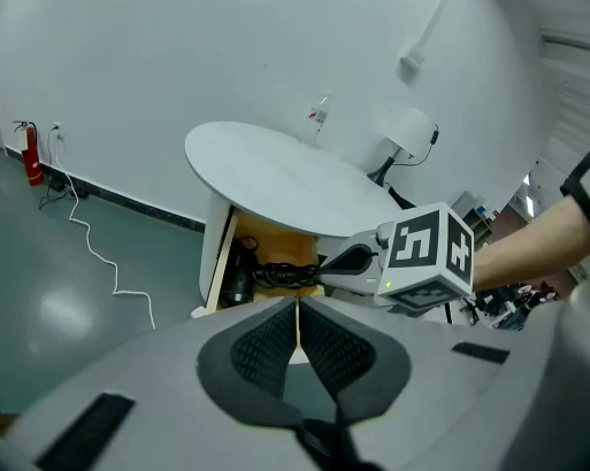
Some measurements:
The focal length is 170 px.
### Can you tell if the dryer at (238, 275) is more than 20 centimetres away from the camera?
Yes.

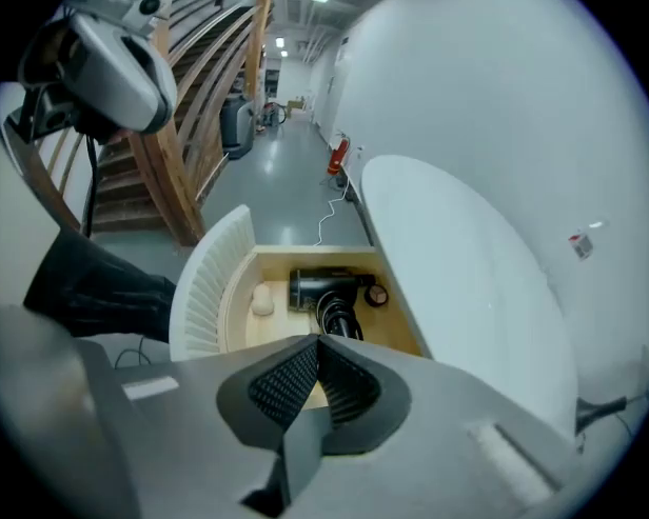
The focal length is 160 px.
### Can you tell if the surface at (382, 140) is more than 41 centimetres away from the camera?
Yes.

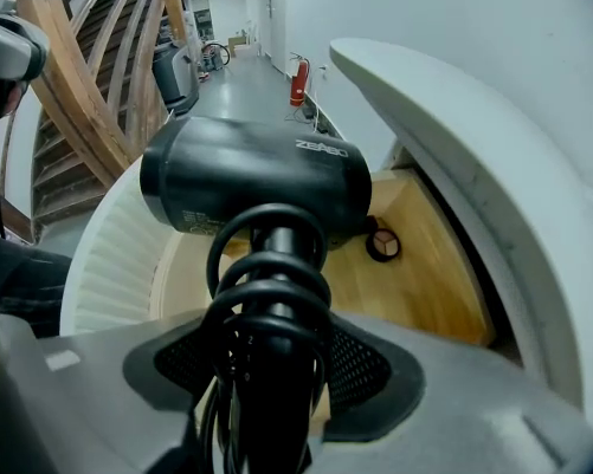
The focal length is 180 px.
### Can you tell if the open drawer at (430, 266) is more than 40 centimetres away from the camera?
No.

